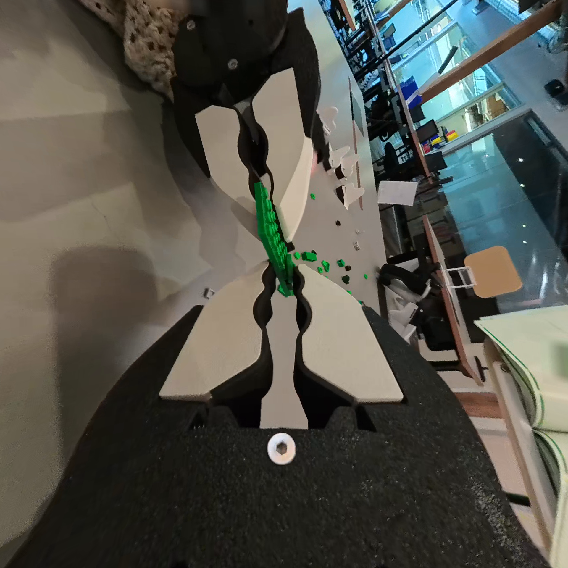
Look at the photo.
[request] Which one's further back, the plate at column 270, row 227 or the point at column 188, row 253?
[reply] point at column 188, row 253
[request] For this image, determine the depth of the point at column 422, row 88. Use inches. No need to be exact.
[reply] 116
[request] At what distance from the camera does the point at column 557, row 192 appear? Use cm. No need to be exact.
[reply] 342
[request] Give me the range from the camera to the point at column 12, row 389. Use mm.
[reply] 104
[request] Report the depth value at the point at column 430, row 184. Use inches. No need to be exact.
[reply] 127
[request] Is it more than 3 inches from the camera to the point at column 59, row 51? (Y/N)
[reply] Y.
